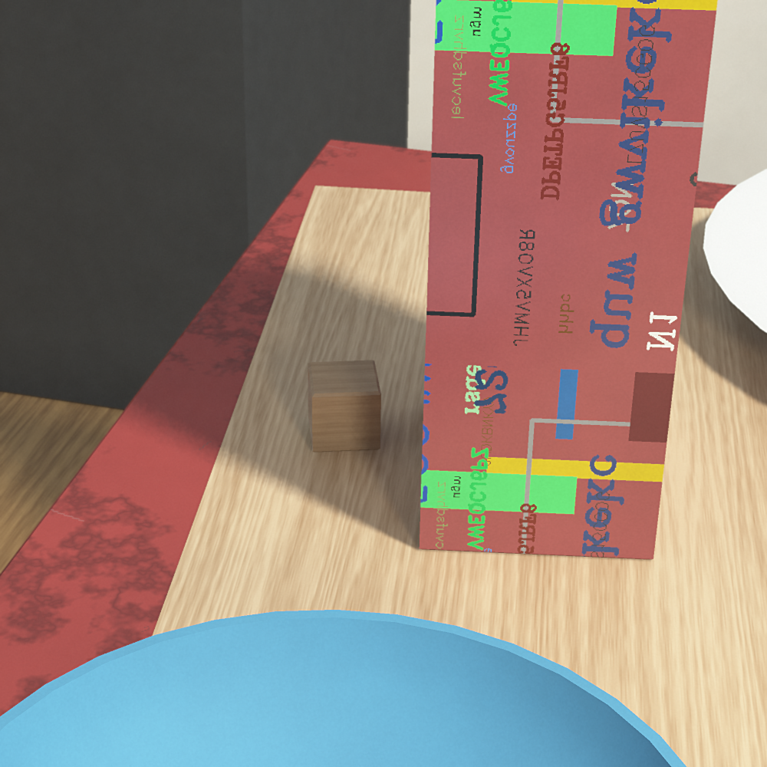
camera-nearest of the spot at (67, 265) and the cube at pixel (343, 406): cube at pixel (343, 406)
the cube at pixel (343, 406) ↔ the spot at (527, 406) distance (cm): 8
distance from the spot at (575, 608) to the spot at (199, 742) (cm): 12
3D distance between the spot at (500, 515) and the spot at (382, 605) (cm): 4
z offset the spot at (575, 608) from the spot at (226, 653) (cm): 7
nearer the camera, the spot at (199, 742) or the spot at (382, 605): spot at (199, 742)
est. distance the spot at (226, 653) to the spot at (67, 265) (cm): 139
